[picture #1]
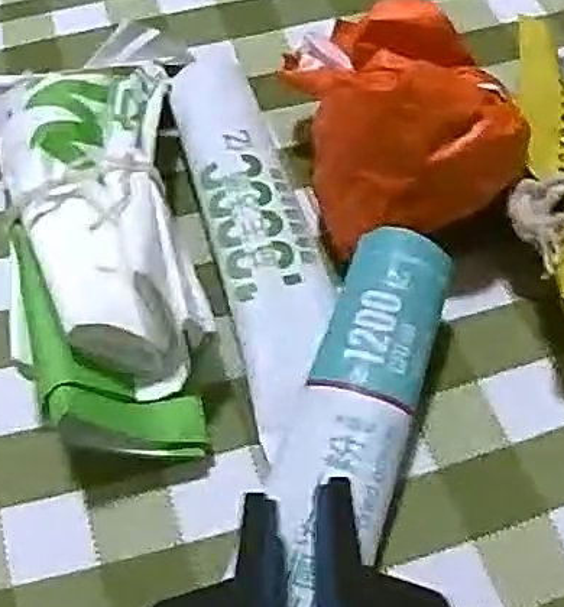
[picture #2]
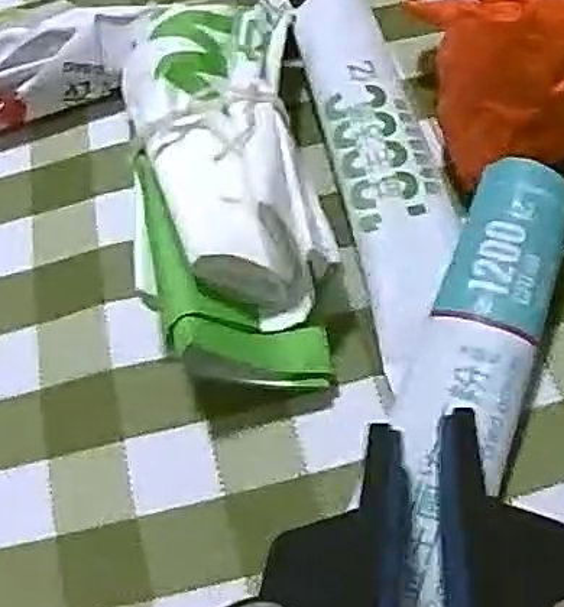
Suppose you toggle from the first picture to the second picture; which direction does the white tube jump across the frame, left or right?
Right.
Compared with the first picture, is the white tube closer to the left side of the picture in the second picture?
No.
